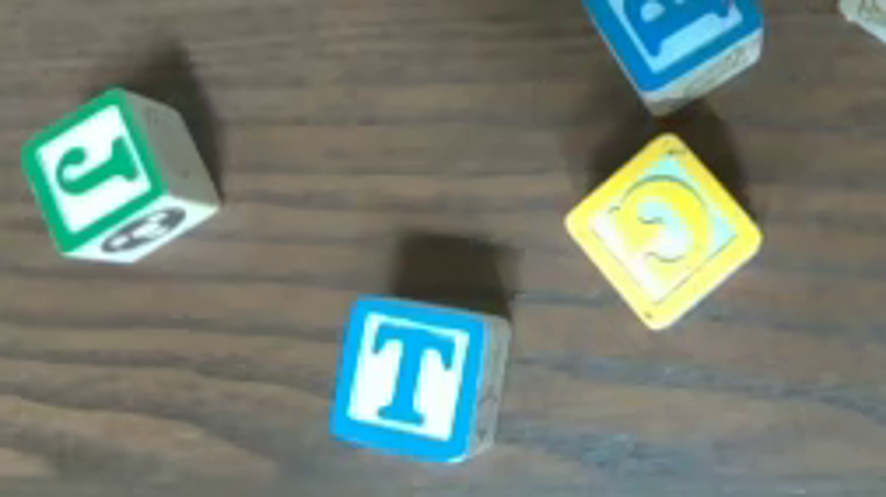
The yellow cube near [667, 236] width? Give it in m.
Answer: 0.029
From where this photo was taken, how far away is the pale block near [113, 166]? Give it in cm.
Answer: 26.3
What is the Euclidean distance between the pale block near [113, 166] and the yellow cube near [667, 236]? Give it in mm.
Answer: 127
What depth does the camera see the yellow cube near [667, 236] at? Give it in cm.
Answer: 23.3
